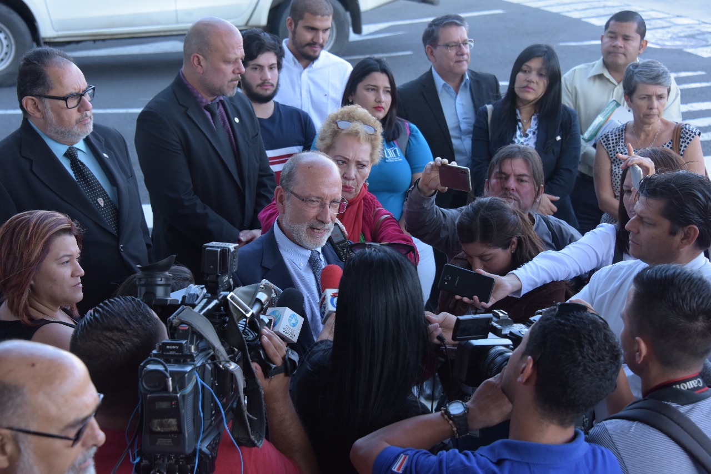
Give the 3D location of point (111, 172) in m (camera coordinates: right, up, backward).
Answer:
(-1.40, 0.37, -3.77)

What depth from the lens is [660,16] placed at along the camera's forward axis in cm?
1393

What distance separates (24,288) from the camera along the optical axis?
2691 millimetres

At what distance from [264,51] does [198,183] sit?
132 centimetres

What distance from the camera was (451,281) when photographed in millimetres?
2678

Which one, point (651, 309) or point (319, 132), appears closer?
point (651, 309)

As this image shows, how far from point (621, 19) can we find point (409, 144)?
215 cm

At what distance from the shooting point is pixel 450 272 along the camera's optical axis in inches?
105

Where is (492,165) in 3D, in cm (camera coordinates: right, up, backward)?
(86, 45, -411)

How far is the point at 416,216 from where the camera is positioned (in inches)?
149

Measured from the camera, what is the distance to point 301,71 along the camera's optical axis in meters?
5.43

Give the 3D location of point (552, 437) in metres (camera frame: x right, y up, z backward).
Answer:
(0.56, -0.57, -1.86)

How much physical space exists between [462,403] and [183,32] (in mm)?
8996

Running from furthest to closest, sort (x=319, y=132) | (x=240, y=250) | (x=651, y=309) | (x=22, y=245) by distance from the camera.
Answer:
(x=319, y=132) → (x=240, y=250) → (x=22, y=245) → (x=651, y=309)

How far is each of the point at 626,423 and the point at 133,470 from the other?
4.95 ft

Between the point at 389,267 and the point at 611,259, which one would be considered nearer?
the point at 389,267

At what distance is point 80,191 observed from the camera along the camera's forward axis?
11.6 feet

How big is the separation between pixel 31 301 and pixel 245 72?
2.60 m

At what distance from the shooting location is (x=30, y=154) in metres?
3.47

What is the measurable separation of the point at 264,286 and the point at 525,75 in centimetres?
321

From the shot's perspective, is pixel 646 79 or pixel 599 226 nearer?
pixel 599 226

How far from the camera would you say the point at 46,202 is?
11.4 feet

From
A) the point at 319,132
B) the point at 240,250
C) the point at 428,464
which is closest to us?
the point at 428,464
